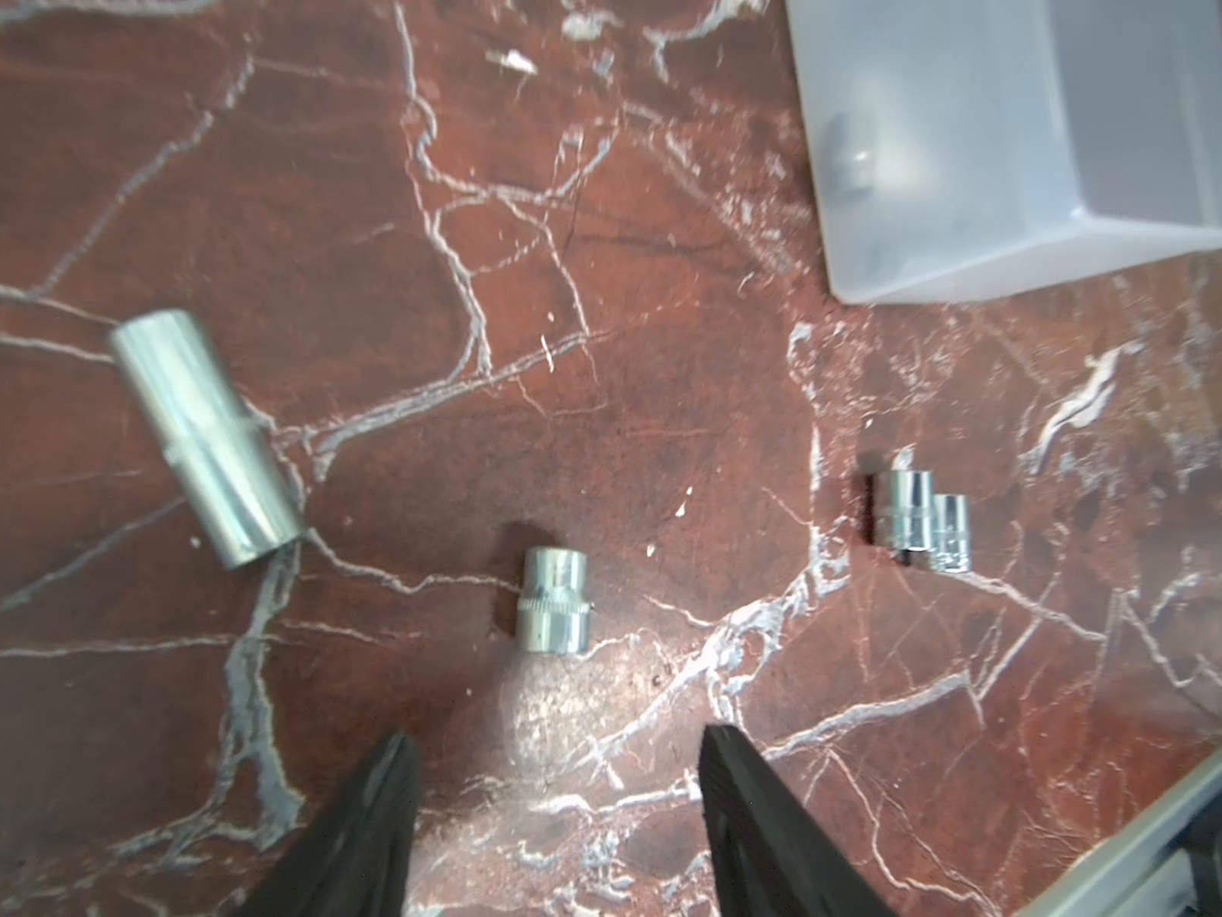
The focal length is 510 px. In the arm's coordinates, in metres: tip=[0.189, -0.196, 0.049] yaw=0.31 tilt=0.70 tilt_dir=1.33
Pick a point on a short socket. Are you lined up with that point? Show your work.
Short socket: pixel (552, 600)
Where the gripper would land if lowered straight down: (495, 683)
Offset right in the image ≈ 0.010 m
Offset up in the image ≈ 0.020 m
Image right, in the arm's axes = (cos(yaw), sin(yaw)) = (cos(0.31), sin(0.31)) = (0.952, 0.305)
Image up, in the arm's axes = (-sin(yaw), cos(yaw)) = (-0.305, 0.952)
Move = offset right × image right + offset up × image up = 0.010 × (0.952, 0.305) + 0.020 × (-0.305, 0.952) = (0.003, 0.022) m
New position = tip + move = (0.189, -0.196) + (0.003, 0.022) = (0.192, -0.174) m
Length of the move = √(0.003² + 0.022²) = 0.022 m
Lined up (within 0.02 m)? 0.022 ≥ 0.02, so no
